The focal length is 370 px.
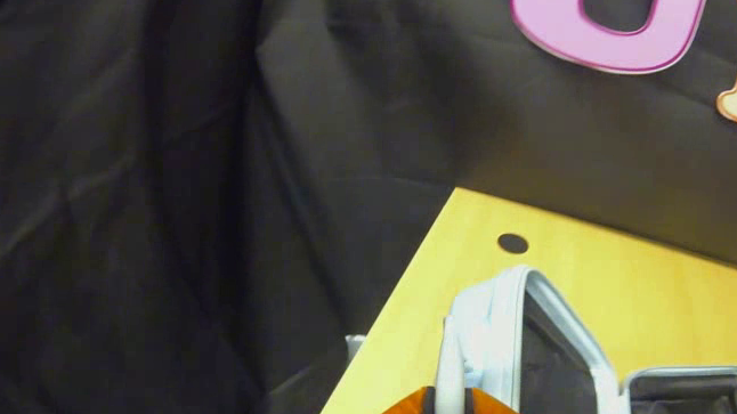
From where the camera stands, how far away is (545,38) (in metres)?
0.453

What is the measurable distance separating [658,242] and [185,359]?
967 mm

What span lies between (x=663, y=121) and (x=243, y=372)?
982 millimetres

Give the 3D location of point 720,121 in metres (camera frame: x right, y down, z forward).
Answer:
(0.534, -0.180, 0.360)

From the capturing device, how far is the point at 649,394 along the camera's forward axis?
0.270 meters

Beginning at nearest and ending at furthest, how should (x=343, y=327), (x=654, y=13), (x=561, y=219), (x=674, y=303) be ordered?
(x=654, y=13) < (x=674, y=303) < (x=561, y=219) < (x=343, y=327)

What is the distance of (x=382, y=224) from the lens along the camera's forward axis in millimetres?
791

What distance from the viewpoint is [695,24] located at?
306 mm

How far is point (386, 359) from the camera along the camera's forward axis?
0.414m

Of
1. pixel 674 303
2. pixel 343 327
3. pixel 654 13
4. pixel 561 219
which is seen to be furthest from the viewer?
pixel 343 327

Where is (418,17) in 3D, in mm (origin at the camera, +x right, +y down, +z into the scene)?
(61, -359, 530)

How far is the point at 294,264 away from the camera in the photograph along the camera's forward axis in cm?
81.4

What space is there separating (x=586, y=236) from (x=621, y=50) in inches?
15.85

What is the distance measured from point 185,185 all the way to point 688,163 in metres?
0.826

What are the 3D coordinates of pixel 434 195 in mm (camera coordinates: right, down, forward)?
(131, -27, 728)

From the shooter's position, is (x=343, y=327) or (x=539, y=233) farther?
(x=343, y=327)

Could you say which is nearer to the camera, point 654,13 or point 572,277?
point 654,13

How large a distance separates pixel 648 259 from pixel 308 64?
0.770 meters

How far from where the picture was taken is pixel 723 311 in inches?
15.59

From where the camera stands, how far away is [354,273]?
0.884 metres

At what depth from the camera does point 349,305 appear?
955mm

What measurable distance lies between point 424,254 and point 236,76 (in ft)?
1.607
